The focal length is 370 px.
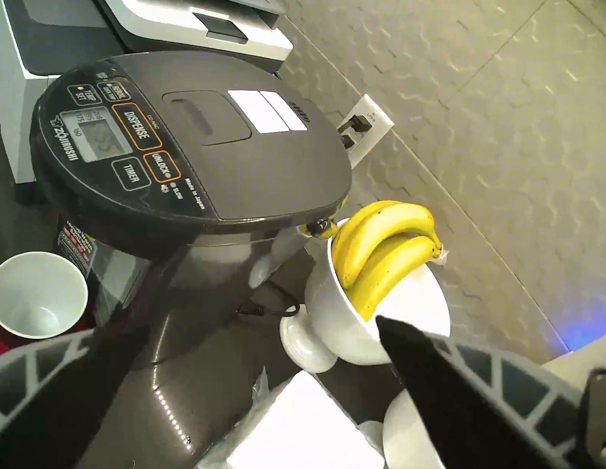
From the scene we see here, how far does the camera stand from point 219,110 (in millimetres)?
284

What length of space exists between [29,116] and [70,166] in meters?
0.272

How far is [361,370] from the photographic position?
62.6 cm

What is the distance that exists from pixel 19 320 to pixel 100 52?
0.332 m

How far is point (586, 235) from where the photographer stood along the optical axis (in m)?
0.476

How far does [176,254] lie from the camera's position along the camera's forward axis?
235 mm

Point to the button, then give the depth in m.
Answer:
[137,125], 0.230 m

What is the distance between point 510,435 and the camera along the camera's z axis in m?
0.063

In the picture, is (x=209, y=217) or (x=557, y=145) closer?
(x=209, y=217)

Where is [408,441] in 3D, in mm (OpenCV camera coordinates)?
(132, 252, 433)

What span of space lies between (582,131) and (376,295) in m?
0.345

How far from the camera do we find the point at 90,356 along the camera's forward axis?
0.077 m

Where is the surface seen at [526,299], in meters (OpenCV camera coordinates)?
(0.338, 0.098, 0.546)

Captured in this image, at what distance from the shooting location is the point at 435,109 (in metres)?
0.561

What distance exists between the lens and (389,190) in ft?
2.102

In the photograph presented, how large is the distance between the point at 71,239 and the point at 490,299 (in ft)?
1.954

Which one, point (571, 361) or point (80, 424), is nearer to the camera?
point (80, 424)

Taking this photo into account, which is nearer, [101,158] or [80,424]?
[80,424]
